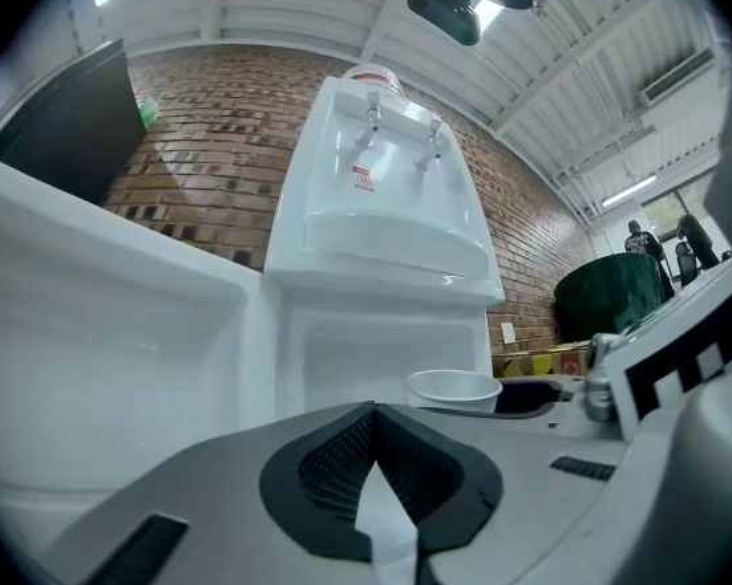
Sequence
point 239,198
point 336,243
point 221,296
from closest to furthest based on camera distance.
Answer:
point 221,296 < point 336,243 < point 239,198

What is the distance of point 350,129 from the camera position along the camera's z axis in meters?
0.28

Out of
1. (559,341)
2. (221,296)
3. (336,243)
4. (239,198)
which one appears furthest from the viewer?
(559,341)

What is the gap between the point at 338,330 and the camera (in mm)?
195

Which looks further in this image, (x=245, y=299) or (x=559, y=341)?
(x=559, y=341)

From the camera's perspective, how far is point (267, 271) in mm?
153

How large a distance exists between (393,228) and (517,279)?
3.006 ft

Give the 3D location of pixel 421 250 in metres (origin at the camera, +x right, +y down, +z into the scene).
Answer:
(0.052, -0.040, 0.179)

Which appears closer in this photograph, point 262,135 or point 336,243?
point 336,243

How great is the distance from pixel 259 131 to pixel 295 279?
0.85 meters

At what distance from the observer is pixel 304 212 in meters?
0.18

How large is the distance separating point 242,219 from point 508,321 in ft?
3.17

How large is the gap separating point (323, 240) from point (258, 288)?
0.215 feet

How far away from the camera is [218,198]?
48.2 cm

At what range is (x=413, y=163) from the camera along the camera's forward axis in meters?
0.32

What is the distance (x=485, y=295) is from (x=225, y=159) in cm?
82.5

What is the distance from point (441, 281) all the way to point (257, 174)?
2.210ft

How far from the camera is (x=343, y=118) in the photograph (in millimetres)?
279

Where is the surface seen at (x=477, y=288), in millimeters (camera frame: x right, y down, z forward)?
(127, -5, 210)

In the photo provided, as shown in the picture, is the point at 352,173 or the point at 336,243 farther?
the point at 352,173

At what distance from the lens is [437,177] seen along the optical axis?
12.89 inches

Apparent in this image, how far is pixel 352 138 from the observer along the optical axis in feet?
0.94

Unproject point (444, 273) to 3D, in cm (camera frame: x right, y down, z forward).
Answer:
(7.9, -1.9, 19.3)
